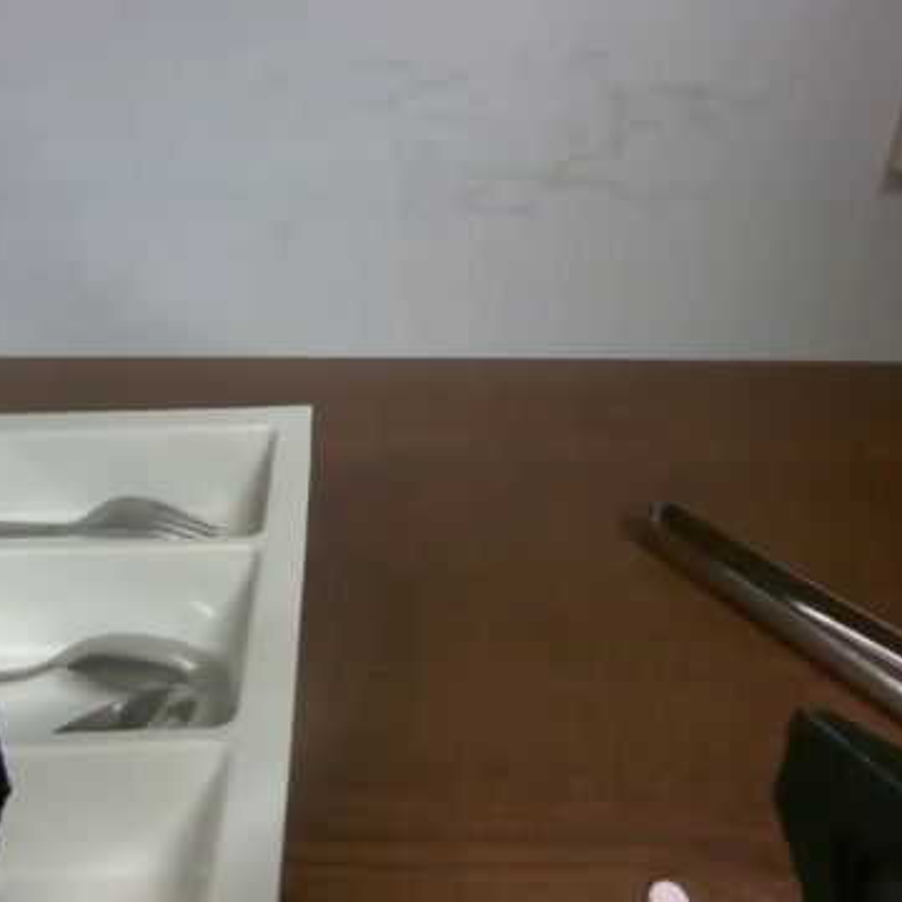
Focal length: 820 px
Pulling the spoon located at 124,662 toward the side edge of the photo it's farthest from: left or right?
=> Right.
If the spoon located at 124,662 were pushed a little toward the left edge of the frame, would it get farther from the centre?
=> Yes.
